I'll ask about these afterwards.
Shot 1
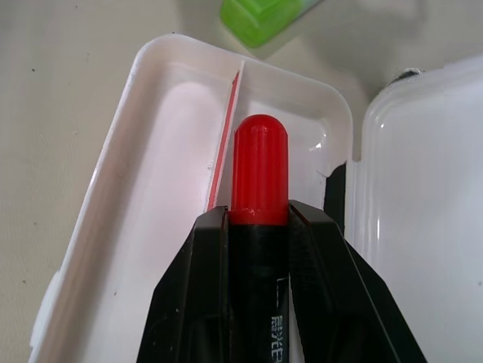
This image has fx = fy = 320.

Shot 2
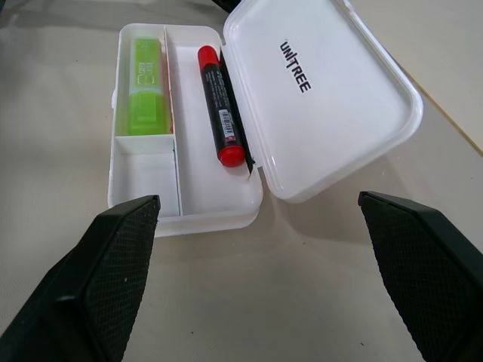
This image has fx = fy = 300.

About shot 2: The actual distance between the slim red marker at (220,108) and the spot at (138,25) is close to 12.2 centimetres.
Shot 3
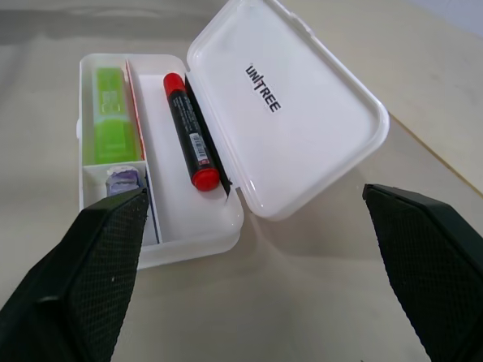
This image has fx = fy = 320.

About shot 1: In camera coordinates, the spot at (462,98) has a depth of 11.6 centimetres.
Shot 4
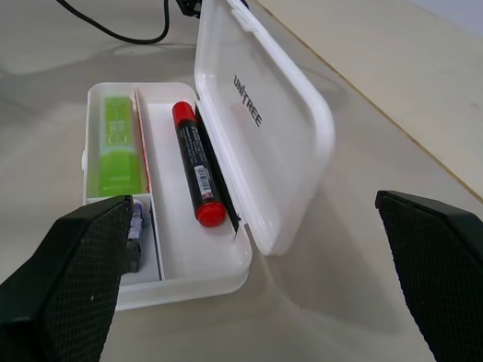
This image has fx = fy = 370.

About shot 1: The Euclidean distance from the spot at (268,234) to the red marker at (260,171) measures 1.9 centimetres.
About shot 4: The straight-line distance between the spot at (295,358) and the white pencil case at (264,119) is 11.7 centimetres.
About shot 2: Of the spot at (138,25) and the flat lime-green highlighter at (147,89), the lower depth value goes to the flat lime-green highlighter at (147,89).
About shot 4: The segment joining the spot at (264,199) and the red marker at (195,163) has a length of 5.8 centimetres.
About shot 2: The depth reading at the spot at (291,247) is 17.2 centimetres.
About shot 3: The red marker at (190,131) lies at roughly 20.8 centimetres from the camera.
